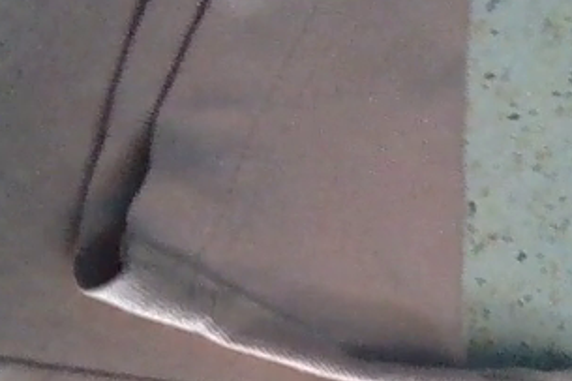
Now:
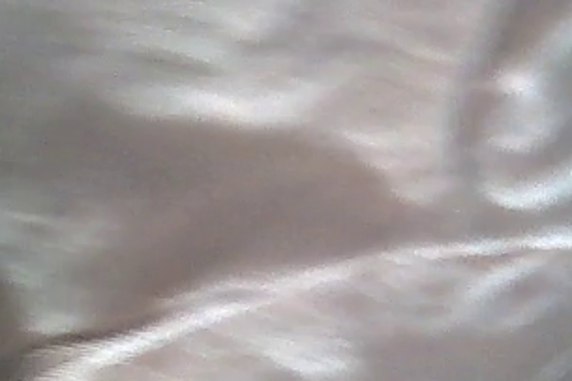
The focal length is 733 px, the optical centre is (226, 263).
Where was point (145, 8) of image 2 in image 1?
out of view
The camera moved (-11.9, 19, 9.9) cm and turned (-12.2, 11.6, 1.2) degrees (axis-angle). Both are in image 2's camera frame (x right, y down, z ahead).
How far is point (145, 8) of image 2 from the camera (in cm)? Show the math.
Same point in image 1: out of view, so can't triangulate
Depth ≈ 10.4 cm
